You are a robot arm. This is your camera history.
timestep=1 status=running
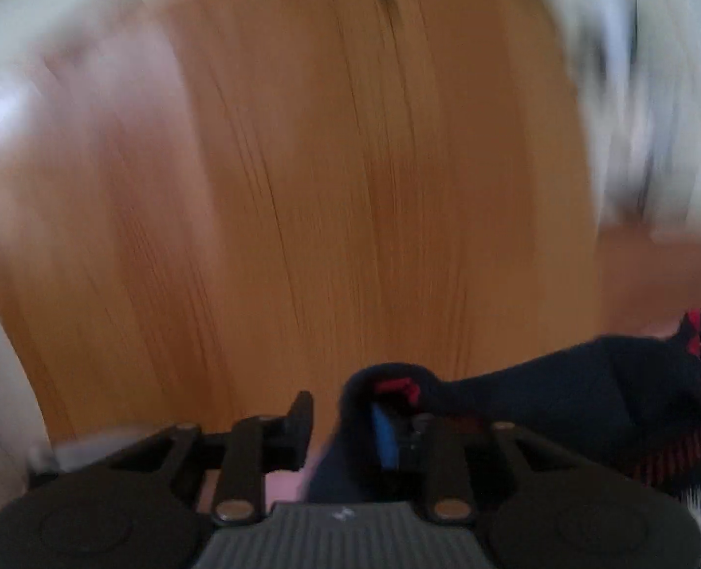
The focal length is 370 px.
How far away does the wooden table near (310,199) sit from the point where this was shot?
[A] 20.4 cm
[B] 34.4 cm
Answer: B
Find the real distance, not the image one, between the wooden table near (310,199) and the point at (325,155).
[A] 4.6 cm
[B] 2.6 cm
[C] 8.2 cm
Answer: A
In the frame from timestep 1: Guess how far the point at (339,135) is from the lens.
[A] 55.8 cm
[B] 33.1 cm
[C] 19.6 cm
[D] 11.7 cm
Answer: B
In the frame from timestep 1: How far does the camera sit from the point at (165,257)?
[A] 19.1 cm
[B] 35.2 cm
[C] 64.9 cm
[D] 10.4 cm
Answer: B
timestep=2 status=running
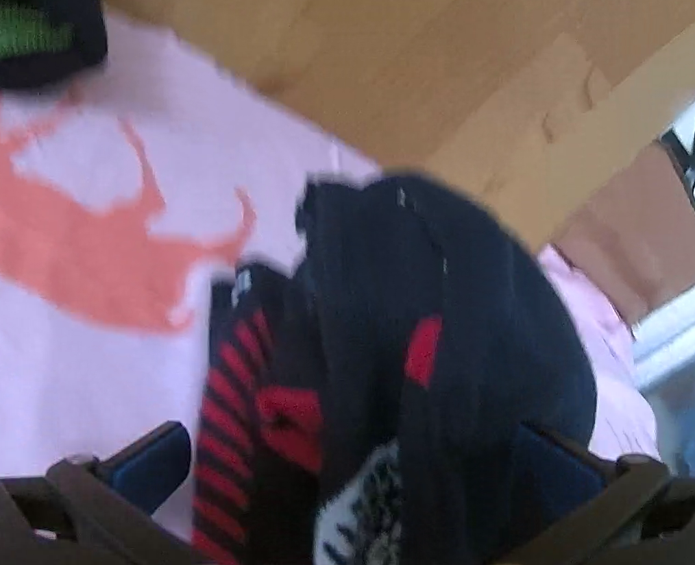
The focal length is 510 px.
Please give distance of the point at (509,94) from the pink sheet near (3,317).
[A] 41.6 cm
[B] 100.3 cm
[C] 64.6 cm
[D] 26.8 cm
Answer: A
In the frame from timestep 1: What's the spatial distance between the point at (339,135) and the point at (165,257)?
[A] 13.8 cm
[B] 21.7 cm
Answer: B
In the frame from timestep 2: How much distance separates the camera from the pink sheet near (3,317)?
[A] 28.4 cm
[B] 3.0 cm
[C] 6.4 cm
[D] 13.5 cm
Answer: D
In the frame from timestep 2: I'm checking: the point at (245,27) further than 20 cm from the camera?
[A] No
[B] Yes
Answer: B
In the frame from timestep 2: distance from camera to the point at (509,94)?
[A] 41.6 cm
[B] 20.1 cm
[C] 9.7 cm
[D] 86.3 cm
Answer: A
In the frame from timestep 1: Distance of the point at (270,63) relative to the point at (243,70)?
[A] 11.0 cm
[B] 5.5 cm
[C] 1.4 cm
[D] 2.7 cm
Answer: D
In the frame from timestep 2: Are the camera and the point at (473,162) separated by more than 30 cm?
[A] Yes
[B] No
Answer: A
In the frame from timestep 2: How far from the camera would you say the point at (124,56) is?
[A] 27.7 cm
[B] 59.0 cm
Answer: A
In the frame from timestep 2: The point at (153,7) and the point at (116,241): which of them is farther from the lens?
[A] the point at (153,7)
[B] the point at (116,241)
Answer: A
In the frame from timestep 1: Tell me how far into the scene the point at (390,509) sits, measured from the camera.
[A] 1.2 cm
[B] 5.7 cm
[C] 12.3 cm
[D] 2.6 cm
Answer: B
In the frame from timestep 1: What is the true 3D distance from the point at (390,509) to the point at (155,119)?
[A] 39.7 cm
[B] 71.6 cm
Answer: A
